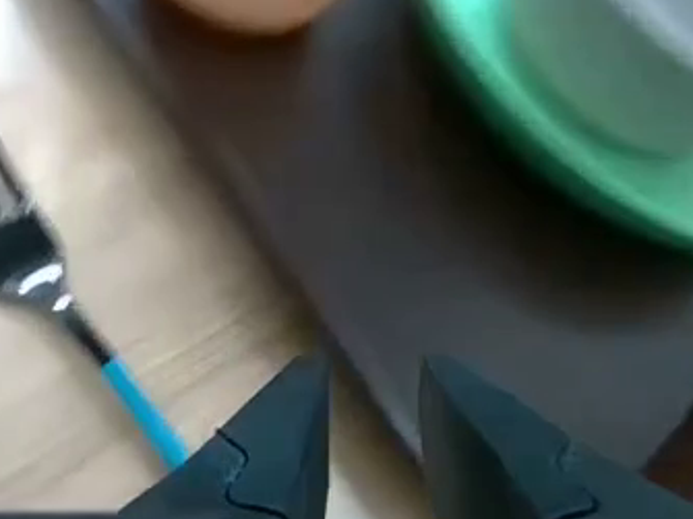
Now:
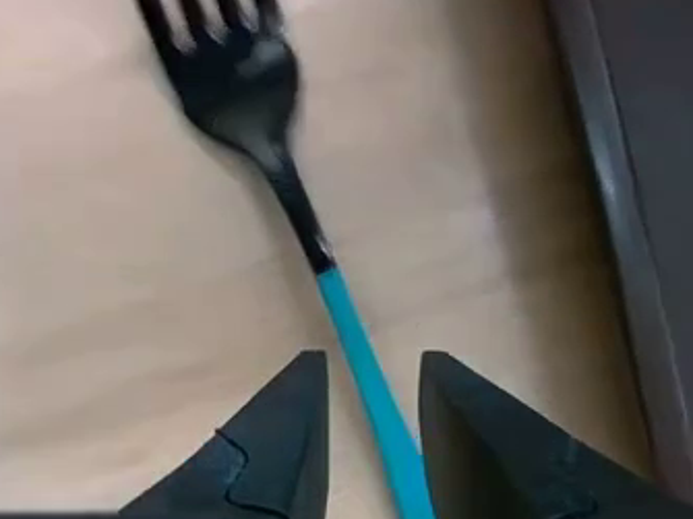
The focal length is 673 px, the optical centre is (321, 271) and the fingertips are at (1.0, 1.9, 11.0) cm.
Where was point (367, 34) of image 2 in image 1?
[100, 217]
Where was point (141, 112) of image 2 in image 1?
out of view
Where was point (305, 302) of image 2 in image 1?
[99, 401]
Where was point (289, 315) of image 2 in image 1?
[89, 413]
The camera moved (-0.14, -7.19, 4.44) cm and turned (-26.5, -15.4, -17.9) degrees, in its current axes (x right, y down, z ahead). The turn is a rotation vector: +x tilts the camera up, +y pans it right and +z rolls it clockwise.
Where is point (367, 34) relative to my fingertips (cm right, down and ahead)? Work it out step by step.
Same point in image 1: (100, 217)
Lens distortion: small
With the camera's turn undone = (100, 217) rotated by (26.5, 15.4, 17.9) degrees = (351, -169)
Shift in y = -169 - 34 = -203 px
Pixels from centre = -169 - 271 = -440 px
Depth = (focal length × move down - pixels from centre × move ahead) / shift = (673 × (-7.19) - (-440) × 4.44) / (-203) = (-4838.87 - (-1953.6)) / (-203) = -2885.27 / (-203) = 14.2 cm
Right of the camera = (x - centre x) × depth / focal length = (367 - 321) × 14.2 / 673 = 1.0 cm
Down from the camera = (y - centre y) × depth / focal length = (34 - 271) × 14.2 / 673 = -5.0 cm
Offset = (right, down, depth) - fingertips = (1.0, -5.0, 14.2) - (1.0, 1.9, 11.0) = (0.0, -6.9, 3.2) cm
Would the fingertips close on that exact spot? no
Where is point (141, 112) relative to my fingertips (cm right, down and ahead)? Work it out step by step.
Same point in image 1: out of view, so can't triangulate
Estimated depth ≈ 13.7 cm
Right of the camera = (x - centre x) × depth / focal length = (141 - 321) × 13.7 / 673 = -3.7 cm
Down from the camera = (y - centre y) × depth / focal length = (112 - 271) × 13.7 / 673 = -3.2 cm
Offset = (right, down, depth) - fingertips = (-3.7, -3.2, 13.7) - (1.0, 1.9, 11.0) = (-4.7, -5.1, 2.7) cm
Would the fingertips close on that exact spot? no
